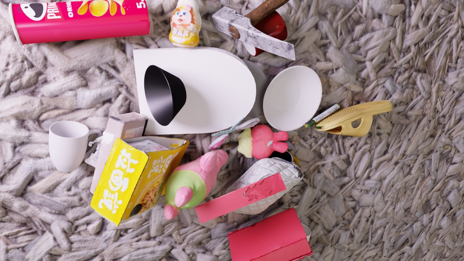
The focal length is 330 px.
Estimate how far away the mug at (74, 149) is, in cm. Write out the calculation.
Edges: (48, 134), (101, 134)
True span ≈ 11.0 cm
Apparent span = 101 − 48 = 53 px
Distance from the camera = focal length × true span ÷ apparent span = 330 × 11.0 ÷ 53 = 68.5 cm
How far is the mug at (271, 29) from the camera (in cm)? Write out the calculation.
Edges: (245, 48), (284, 22)
True span ≈ 10.3 cm
Apparent span = √((284 − 245)² + (48 − 22)²) = 47 px
Distance from the camera = focal length × true span ÷ apparent span = 330 × 10.3 ÷ 47 = 72.3 cm
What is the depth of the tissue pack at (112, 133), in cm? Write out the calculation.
Edges: (147, 119), (90, 187)
True span ≈ 19.0 cm
Apparent span = √((147 − 90)² + (187 − 119)²) = 89 px
Distance from the camera = focal length × true span ÷ apparent span = 330 × 19.0 ÷ 89 = 70.4 cm
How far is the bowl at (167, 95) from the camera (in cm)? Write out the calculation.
Edges: (163, 69), (163, 126)
True span ≈ 11.5 cm
Apparent span = 126 − 69 = 57 px
Distance from the camera = focal length × true span ÷ apparent span = 330 × 11.5 ÷ 57 = 66.6 cm
